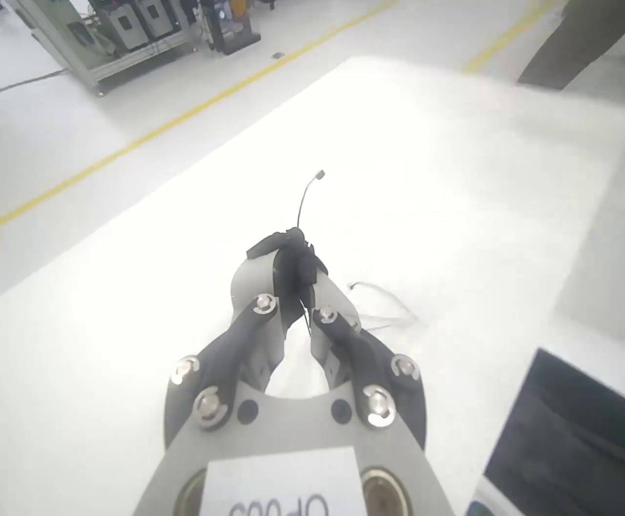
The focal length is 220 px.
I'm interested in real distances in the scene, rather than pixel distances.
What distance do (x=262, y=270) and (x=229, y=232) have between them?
268 mm

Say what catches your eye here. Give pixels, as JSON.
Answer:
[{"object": "thin black zip tie", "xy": [320, 175]}]

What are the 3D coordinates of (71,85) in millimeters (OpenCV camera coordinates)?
(-2621, -1949, 2489)

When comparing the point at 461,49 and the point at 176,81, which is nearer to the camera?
the point at 461,49

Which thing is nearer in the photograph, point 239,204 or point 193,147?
point 239,204

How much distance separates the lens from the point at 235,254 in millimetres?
333

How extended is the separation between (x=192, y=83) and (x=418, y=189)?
2724 millimetres

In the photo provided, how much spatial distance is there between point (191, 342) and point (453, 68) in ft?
8.388

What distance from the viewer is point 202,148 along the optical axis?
5.317 ft

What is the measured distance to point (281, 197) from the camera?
379 mm

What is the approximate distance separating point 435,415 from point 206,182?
479 mm

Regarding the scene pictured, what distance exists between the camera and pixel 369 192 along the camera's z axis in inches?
14.24

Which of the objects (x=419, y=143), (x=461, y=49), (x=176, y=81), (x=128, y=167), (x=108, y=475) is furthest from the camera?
(x=176, y=81)

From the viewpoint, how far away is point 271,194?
0.386 metres

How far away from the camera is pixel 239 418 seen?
60mm

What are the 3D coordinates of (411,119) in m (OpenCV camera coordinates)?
(0.226, -0.277, 0.442)

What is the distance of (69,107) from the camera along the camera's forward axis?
87.62 inches

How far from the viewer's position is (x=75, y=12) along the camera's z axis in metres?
1.929
